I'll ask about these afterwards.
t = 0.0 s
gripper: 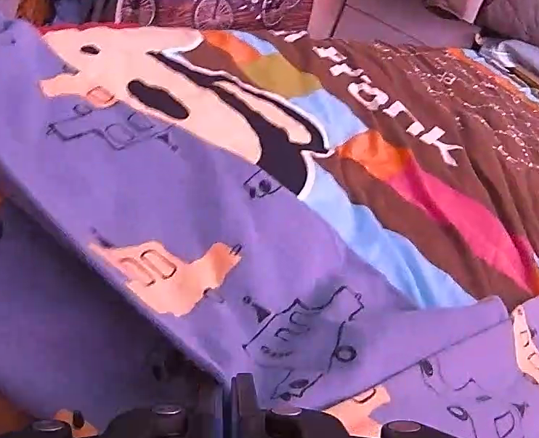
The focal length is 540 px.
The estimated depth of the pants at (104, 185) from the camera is 23.3 centimeters.
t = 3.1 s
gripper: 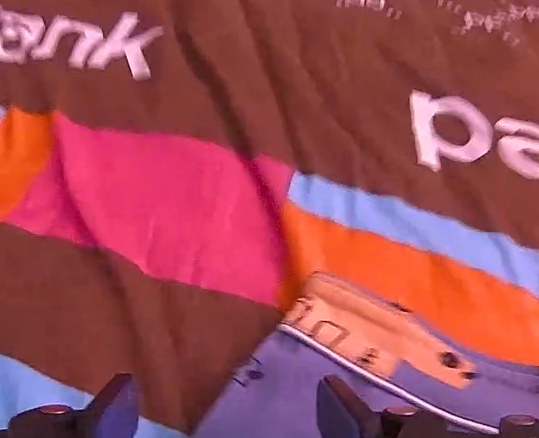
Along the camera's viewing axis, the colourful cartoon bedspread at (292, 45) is 35.9 centimeters out.
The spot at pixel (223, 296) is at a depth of 22.3 centimeters.
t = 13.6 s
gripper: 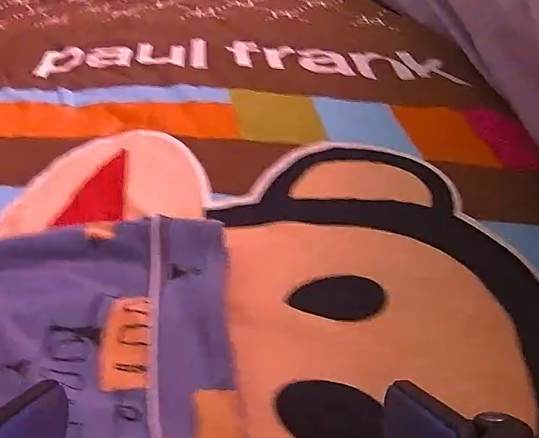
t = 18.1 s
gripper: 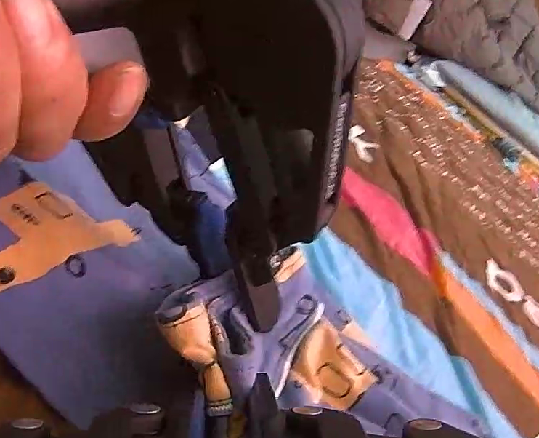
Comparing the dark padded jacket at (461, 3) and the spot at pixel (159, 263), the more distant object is the dark padded jacket at (461, 3).
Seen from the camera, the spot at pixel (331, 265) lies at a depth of 34.5 centimeters.
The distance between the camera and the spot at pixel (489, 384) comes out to 34.6 centimeters.
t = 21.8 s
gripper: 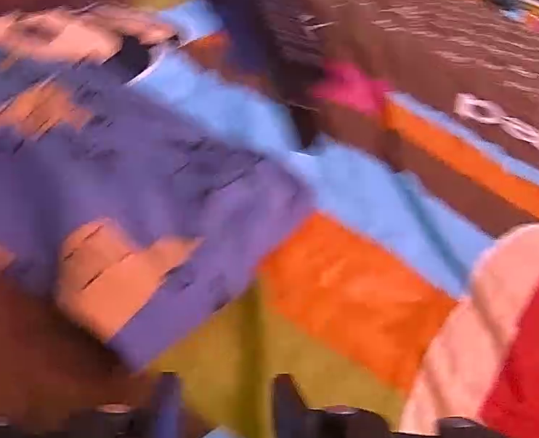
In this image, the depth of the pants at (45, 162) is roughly 24.1 centimeters.
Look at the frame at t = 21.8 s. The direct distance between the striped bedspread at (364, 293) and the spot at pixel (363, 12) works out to 56.5 centimeters.
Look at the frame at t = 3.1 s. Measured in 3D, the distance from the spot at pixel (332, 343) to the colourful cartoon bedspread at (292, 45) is 22.8 centimeters.
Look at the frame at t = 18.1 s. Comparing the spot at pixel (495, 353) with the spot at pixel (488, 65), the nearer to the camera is the spot at pixel (495, 353).
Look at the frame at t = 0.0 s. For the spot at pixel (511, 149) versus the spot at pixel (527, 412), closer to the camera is the spot at pixel (527, 412).
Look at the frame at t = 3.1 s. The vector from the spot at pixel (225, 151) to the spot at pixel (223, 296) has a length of 9.1 centimeters.
